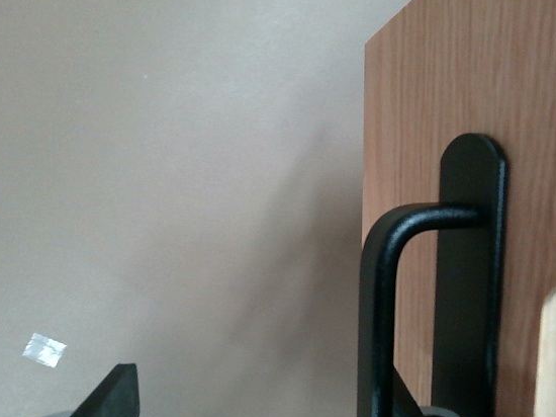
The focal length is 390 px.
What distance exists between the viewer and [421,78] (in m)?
0.161

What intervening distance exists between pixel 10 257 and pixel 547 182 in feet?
1.258

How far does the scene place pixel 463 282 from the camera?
0.420ft

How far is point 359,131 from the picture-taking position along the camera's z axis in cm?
36.9

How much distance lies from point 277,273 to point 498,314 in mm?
264

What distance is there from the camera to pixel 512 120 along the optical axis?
0.115 m

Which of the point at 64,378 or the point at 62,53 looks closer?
the point at 62,53

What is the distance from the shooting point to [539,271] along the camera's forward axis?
105mm

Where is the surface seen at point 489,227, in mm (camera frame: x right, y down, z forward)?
(64, 6, 118)

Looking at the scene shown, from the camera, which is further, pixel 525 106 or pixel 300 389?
pixel 300 389

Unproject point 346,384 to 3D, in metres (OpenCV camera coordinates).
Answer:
(0.069, 0.179, 0.391)

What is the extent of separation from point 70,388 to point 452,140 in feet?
1.245

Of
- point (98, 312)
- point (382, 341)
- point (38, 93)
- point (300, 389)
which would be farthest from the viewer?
point (300, 389)

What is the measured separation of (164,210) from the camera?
0.351m

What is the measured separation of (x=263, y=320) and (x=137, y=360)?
4.80 inches

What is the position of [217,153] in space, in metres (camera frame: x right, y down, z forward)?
(-0.054, -0.049, 0.353)

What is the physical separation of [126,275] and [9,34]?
21.8 centimetres

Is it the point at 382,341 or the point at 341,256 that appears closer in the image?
the point at 382,341

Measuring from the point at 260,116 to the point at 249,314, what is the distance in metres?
0.183

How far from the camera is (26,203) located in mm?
333

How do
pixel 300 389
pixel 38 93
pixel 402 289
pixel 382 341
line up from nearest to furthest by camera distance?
1. pixel 382 341
2. pixel 402 289
3. pixel 38 93
4. pixel 300 389

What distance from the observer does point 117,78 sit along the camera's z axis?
13.22 inches

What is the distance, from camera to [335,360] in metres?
0.387
